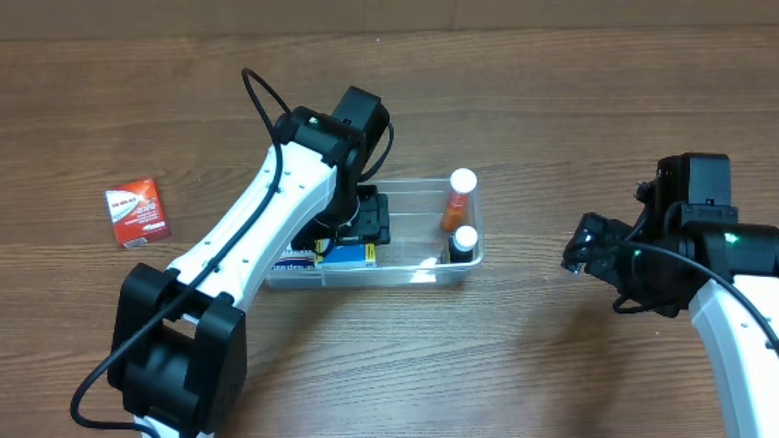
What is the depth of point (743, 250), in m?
0.506
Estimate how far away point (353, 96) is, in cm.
67.4
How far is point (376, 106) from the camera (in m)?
0.680
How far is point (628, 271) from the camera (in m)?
0.662
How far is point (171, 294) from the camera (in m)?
0.493
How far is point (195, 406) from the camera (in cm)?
48.8
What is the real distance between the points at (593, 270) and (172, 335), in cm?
43.6
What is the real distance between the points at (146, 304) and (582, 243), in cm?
47.0
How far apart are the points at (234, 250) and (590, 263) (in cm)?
39.3
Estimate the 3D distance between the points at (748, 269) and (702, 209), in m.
0.090
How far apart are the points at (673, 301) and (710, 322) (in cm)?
20.2
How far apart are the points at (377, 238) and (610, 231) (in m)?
0.260
